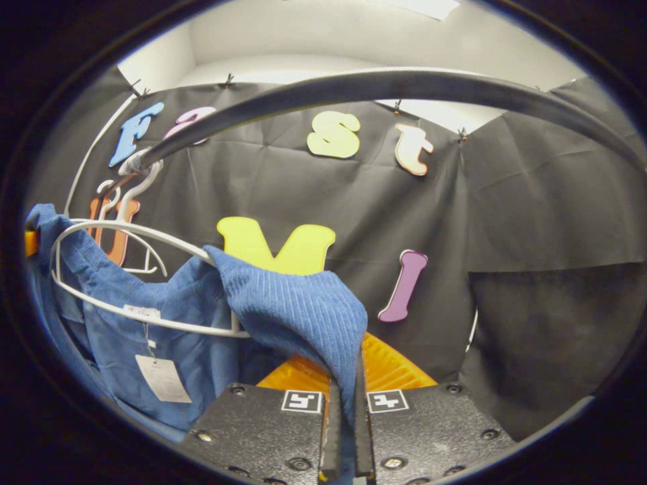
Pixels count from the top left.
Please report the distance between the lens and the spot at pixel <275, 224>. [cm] 61.8 centimeters.
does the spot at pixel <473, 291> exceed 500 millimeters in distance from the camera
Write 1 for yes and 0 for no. 1
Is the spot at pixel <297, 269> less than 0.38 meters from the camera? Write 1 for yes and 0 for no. 0
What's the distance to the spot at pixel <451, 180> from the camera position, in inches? 31.4 inches.
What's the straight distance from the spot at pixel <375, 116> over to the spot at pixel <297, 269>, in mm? 767 millimeters.
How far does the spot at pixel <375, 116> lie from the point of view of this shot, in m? 0.760 meters.
